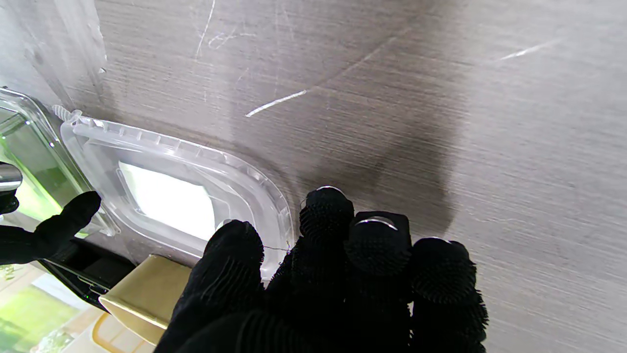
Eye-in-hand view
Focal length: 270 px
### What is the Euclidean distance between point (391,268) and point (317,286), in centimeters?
That's roughly 2.7 cm.

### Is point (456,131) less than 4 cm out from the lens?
no

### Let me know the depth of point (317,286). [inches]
The camera is 3.9 in from point (317,286).

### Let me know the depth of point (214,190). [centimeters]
17.0 cm, roughly.

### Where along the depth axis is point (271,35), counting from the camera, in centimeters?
About 9.8 cm from the camera.

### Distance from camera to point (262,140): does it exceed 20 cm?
no

